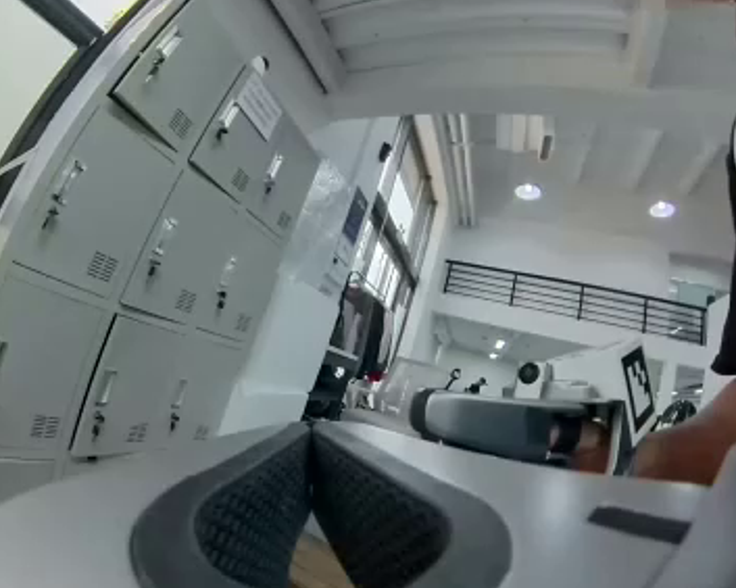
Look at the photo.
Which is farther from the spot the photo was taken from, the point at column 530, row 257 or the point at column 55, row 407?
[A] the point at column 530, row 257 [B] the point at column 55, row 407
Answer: [A]
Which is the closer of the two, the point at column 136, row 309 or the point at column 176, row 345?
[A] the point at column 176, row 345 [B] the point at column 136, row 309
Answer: [B]
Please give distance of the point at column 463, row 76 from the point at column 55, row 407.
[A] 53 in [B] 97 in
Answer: [B]
